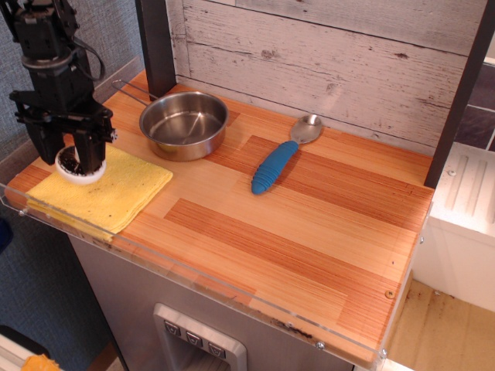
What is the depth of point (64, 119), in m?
0.431
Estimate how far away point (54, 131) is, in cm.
45.1
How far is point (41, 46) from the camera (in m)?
0.372
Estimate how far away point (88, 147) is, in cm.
41.9
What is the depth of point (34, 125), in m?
0.425
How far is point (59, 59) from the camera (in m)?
0.381
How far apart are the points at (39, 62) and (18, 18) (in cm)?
3.5
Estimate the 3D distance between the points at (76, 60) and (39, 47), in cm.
3.6
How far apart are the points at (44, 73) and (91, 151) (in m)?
0.077
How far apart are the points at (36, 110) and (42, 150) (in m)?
0.039
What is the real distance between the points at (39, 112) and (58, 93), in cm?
5.0
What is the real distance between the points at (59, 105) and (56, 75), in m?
0.028
